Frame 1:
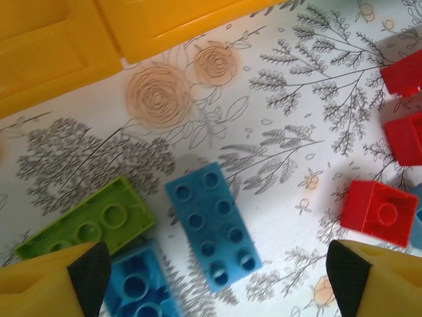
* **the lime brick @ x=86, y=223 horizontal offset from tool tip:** left 68 mm
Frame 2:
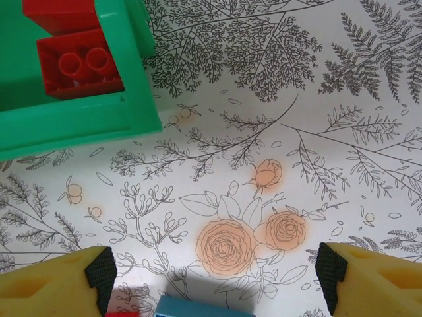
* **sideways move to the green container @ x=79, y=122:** left 69 mm
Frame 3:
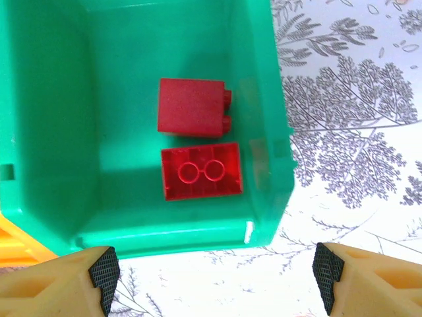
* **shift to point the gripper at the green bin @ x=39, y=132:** left 79 mm and up 34 mm
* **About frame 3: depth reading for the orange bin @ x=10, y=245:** 141 mm
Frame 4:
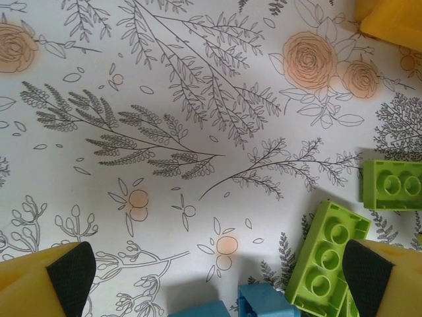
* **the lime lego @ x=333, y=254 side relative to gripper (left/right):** right
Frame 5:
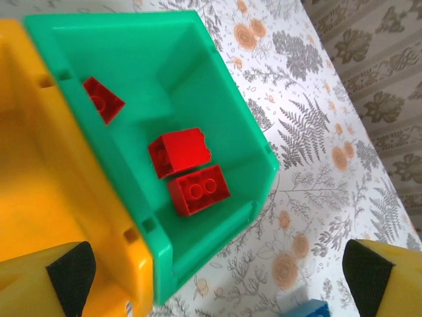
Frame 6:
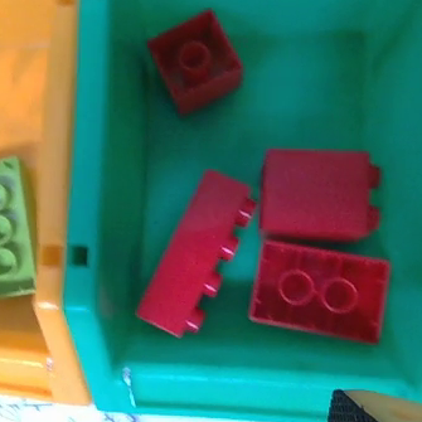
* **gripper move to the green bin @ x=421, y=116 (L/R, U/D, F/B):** right 89 mm, up 38 mm and forward 87 mm
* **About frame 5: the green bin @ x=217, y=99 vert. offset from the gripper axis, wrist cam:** up 24 mm
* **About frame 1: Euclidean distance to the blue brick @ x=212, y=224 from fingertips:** 42 mm
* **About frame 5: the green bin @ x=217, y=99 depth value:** 207 mm
